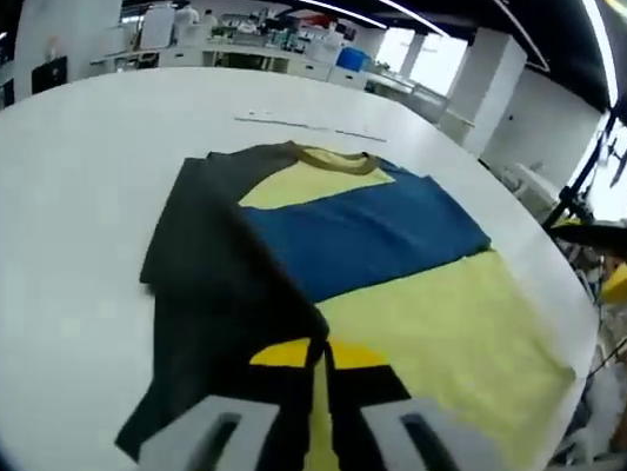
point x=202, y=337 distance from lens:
11.9 cm
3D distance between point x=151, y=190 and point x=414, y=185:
32.7 cm
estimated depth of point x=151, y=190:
19.9 cm
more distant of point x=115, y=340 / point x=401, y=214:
point x=401, y=214
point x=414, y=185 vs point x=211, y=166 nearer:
point x=211, y=166
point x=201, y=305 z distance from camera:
12.9 cm
